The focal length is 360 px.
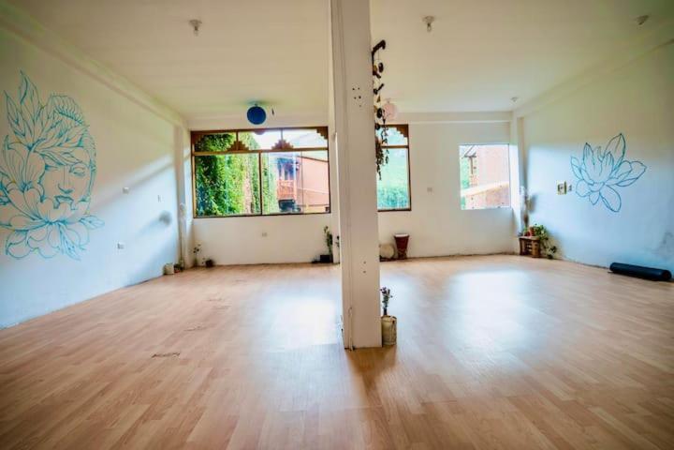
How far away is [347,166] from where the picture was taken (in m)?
2.83

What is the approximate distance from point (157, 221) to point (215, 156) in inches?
83.8

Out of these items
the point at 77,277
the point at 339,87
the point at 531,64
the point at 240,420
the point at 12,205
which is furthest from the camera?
the point at 531,64

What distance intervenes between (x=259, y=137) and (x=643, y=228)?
726 cm

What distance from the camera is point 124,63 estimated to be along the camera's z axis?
5203mm

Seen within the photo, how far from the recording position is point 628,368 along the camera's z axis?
2.30m

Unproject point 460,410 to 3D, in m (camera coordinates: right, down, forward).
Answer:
(0.65, 0.98, 1.89)

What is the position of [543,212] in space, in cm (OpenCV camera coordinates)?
(437, -27, 757)

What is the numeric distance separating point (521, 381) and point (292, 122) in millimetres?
7066

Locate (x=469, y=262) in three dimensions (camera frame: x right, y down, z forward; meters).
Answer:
(2.65, 0.76, 7.15)

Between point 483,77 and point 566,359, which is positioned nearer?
point 566,359

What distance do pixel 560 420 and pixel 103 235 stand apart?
19.1 feet

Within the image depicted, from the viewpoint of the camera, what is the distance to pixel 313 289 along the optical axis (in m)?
5.21

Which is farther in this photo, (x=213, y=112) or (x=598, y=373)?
(x=213, y=112)

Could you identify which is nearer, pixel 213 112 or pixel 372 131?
pixel 372 131

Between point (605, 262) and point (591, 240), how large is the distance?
1.48 feet

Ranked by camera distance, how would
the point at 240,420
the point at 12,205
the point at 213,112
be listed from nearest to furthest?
the point at 240,420 < the point at 12,205 < the point at 213,112

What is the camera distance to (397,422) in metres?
1.80

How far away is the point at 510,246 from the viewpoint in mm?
8383

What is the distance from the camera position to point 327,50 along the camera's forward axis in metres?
4.96

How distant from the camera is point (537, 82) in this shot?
657cm

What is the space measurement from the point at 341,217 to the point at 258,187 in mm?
5612

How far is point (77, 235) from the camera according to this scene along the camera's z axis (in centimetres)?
477
